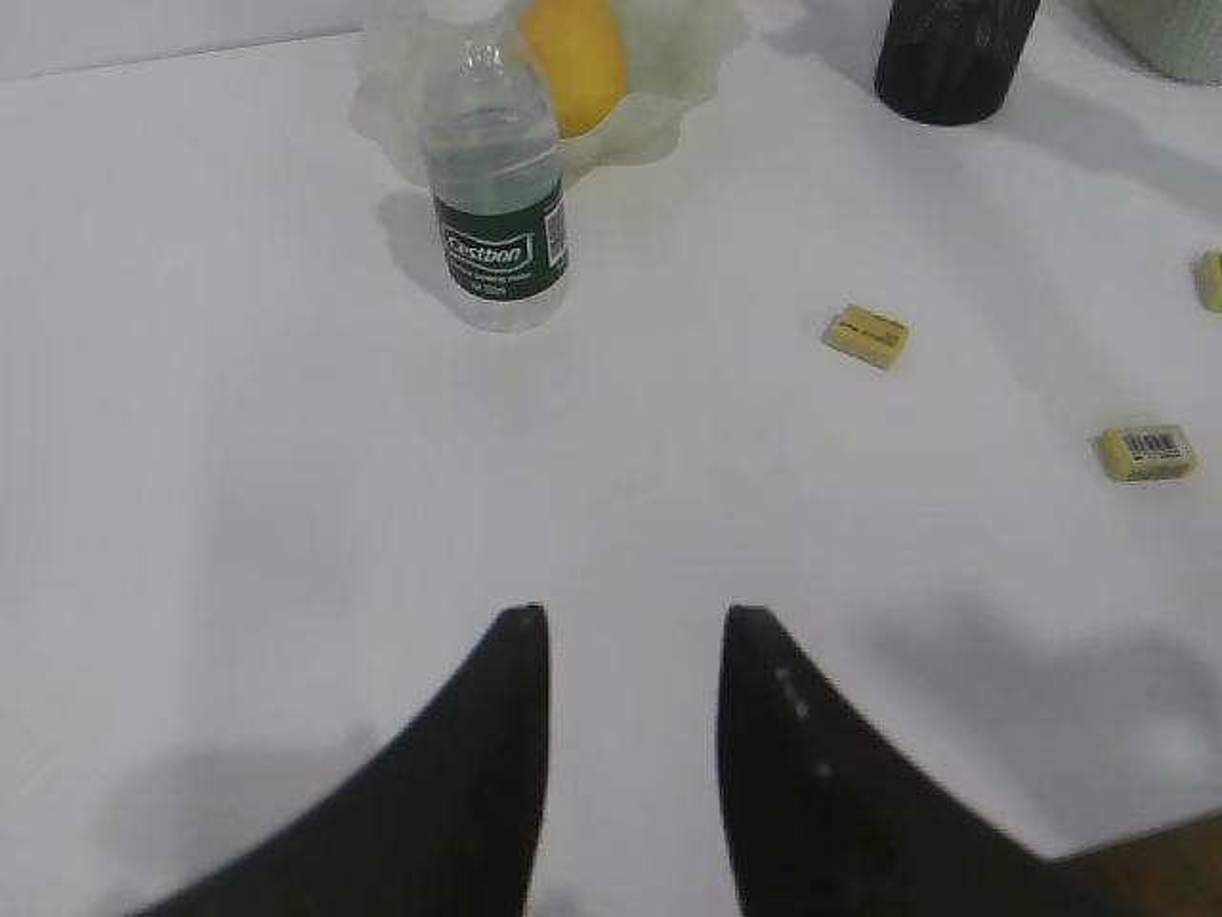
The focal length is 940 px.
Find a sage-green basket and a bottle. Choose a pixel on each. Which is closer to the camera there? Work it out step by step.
Sage-green basket: at (1173, 37), depth ≈ 55.5 cm
Bottle: at (489, 134), depth ≈ 38.0 cm
Comparison: 38.0 < 55.5
Closer: bottle
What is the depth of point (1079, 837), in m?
0.324
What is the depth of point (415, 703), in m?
0.354
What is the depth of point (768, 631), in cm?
10.9
